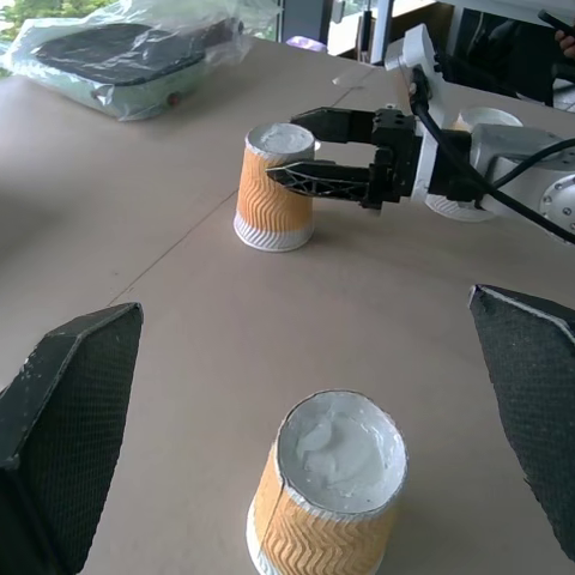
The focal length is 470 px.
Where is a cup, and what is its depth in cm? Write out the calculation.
Position in the image: (272, 218)
Opposite edges: (273, 251), (275, 124)
Apparent size = √((275 - 273)² + (251 - 124)²) = 127 px
Real size ≈ 9.5 cm
Distance from the camera = focal length · real size / apparent size = 470 · 9.5 / 127 = 35.2 cm
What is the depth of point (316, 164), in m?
0.322
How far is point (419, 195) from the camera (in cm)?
32.3
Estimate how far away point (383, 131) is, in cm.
30.5
